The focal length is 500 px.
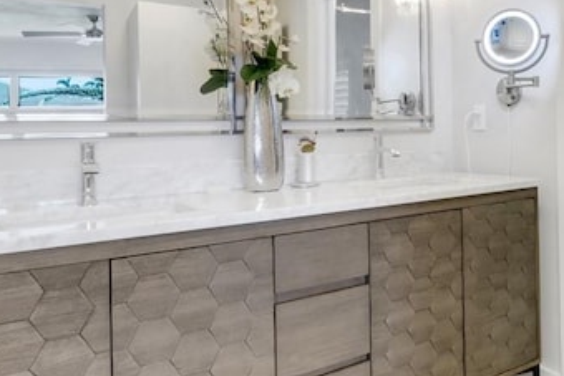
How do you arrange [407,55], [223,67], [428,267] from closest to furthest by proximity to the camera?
[428,267]
[223,67]
[407,55]

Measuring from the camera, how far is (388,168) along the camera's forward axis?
221cm

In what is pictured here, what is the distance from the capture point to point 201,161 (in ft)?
6.12

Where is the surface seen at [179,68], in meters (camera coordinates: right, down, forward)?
(-0.35, -0.43, 1.86)

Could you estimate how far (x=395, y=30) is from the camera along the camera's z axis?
87.6 inches

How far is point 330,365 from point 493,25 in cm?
152

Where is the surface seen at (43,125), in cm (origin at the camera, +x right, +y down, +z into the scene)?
(-72, -20, 169)

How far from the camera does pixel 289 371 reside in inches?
55.5

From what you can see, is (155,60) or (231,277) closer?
(231,277)

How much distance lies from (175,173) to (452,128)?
1.31m

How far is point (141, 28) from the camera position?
5.94ft

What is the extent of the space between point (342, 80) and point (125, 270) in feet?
4.24

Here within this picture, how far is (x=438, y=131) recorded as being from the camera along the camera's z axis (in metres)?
2.31

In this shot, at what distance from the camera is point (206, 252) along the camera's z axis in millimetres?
1286

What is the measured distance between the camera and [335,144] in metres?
2.12

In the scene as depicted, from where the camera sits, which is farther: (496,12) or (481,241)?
(496,12)

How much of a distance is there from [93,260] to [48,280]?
0.29ft

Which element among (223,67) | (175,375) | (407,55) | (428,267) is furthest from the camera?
(407,55)

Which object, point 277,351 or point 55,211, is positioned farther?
point 55,211

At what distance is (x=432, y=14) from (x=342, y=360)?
162 centimetres

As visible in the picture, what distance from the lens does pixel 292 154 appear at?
201cm

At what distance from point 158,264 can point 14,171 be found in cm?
69

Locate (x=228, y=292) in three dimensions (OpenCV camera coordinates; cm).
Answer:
(-12, 26, 131)
